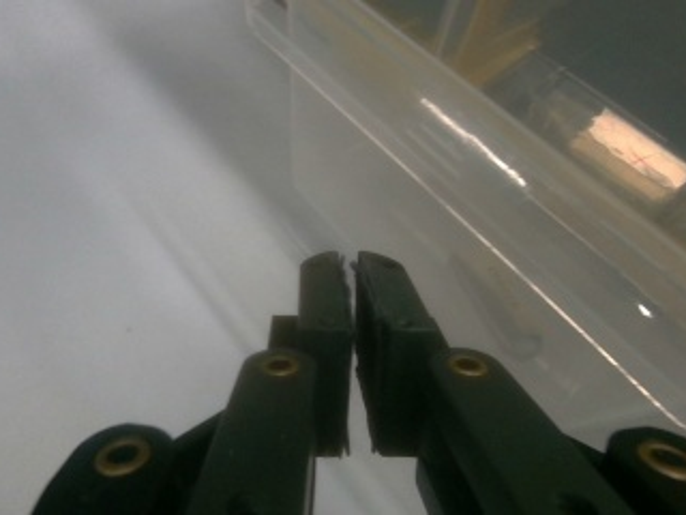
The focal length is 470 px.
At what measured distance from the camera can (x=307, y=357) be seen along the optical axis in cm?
6.9

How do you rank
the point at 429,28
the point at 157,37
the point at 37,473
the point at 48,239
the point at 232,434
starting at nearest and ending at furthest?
the point at 232,434 → the point at 37,473 → the point at 48,239 → the point at 429,28 → the point at 157,37

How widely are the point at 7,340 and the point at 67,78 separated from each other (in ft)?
0.42

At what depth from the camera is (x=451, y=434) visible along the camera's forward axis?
2.39 inches

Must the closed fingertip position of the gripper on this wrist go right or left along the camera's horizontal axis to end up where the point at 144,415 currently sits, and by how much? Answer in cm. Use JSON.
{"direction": "left", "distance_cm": 6.2}

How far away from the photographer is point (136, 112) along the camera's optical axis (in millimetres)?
203

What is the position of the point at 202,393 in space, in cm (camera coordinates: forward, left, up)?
(14.7, 4.6, -4.4)

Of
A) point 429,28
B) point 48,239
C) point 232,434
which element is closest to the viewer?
point 232,434

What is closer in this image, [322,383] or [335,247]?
[322,383]

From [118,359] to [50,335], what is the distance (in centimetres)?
2.6

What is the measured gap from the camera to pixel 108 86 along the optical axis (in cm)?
20.9

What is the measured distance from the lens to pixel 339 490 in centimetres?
13.9

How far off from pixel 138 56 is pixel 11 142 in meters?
0.07

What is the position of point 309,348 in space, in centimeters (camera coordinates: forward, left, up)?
(7.4, 0.5, -1.5)

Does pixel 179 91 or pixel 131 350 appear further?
pixel 179 91

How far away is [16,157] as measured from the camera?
0.602 feet

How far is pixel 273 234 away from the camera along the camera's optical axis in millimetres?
181

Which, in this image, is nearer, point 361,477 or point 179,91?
point 361,477

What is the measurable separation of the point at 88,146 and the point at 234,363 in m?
0.12

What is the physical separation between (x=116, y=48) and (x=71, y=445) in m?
0.19

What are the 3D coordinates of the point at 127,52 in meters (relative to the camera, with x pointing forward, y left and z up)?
(0.222, 0.107, 0.101)

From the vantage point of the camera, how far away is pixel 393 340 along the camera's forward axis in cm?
7.4

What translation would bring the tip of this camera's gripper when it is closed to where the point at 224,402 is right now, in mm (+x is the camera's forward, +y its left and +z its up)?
(34, 38, -40)

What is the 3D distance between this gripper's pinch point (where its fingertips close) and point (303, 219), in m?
0.08

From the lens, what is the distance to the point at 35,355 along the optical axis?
146 mm

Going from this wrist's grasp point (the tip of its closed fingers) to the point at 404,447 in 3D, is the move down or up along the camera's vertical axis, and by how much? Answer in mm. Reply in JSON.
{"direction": "down", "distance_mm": 24}

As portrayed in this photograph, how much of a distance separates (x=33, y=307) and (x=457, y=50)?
0.19m
